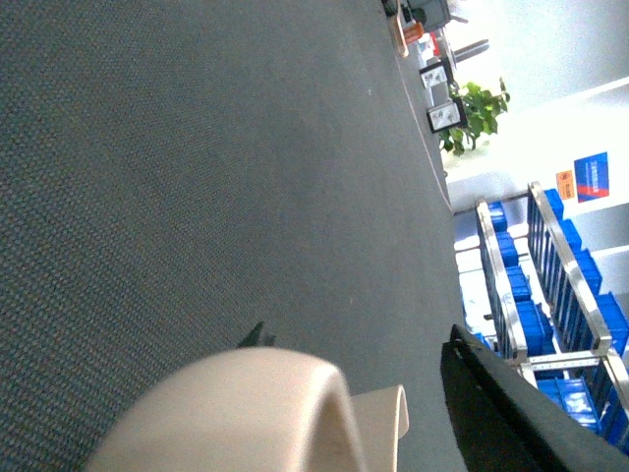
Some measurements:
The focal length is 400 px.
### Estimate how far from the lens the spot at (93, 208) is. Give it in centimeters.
Estimated at 13.1 cm.

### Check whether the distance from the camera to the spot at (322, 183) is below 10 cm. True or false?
false

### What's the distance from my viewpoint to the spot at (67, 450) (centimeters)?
Estimated at 10.8 cm.

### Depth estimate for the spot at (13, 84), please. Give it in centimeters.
Roughly 11.7 cm from the viewpoint.

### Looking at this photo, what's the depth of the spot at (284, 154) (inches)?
Around 11.2 in.

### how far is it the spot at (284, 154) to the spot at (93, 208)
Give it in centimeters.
The distance is about 17.0 cm.

